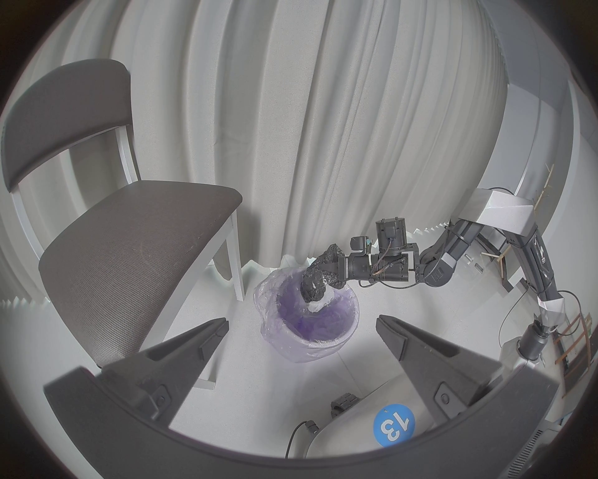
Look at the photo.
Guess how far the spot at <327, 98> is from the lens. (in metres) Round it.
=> 0.39 m
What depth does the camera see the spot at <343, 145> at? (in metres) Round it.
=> 0.48 m
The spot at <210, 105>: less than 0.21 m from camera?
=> no
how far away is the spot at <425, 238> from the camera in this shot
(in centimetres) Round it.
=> 126 cm
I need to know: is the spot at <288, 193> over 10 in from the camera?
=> yes
